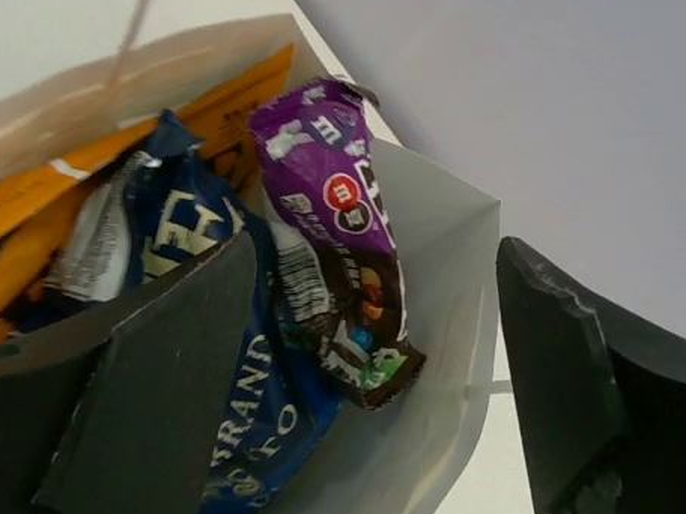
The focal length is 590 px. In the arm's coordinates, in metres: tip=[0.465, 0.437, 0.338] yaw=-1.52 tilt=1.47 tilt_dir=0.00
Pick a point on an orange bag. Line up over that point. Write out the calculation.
Orange bag: pixel (9, 224)
Where the gripper would land: (289, 323)
Offset right in the picture ≈ -0.085 m
Offset up in the picture ≈ 0.006 m
Picture right, in the arm's axes = (cos(yaw), sin(yaw)) = (cos(-1.52), sin(-1.52)) = (0.051, -0.999)
Picture up, in the arm's axes = (-sin(yaw), cos(yaw)) = (0.999, 0.051)
Move = offset right · picture right + offset up · picture up = -0.085 · (0.051, -0.999) + 0.006 · (0.999, 0.051) = (0.002, 0.085) m
Goal = tip + move = (0.465, 0.437) + (0.002, 0.085) = (0.467, 0.522) m
Length of the move = √(0.002² + 0.085²) = 0.085 m
Already lined up (within 0.02 m)? 0.085 ≥ 0.02, so no
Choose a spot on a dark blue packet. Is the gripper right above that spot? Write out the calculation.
Dark blue packet: pixel (238, 408)
Where the gripper would land: (289, 323)
Offset right in the picture ≈ -0.015 m
Offset up in the picture ≈ -0.029 m
Picture right, in the arm's axes = (cos(yaw), sin(yaw)) = (cos(-1.52), sin(-1.52)) = (0.051, -0.999)
Picture up, in the arm's axes = (-sin(yaw), cos(yaw)) = (0.999, 0.051)
Move = offset right · picture right + offset up · picture up = -0.015 · (0.051, -0.999) + (-0.029) · (0.999, 0.051) = (-0.030, 0.014) m
Goal = tip + move = (0.465, 0.437) + (-0.030, 0.014) = (0.435, 0.451) m
Length of the move = √((-0.030)² + 0.014²) = 0.033 m
Lined up (within 0.02 m)? 0.033 ≥ 0.02, so no
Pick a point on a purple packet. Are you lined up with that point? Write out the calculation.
Purple packet: pixel (339, 236)
Where the gripper would land: (289, 323)
Offset right in the picture ≈ 0.002 m
Offset up in the picture ≈ 0.017 m
Picture right, in the arm's axes = (cos(yaw), sin(yaw)) = (cos(-1.52), sin(-1.52)) = (0.051, -0.999)
Picture up, in the arm's axes = (-sin(yaw), cos(yaw)) = (0.999, 0.051)
Move = offset right · picture right + offset up · picture up = 0.002 · (0.051, -0.999) + 0.017 · (0.999, 0.051) = (0.017, -0.001) m
Goal = tip + move = (0.465, 0.437) + (0.017, -0.001) = (0.482, 0.436) m
Length of the move = √(0.017² + (-0.001)²) = 0.017 m
Lined up (within 0.02 m)? 0.017 < 0.02, so yes
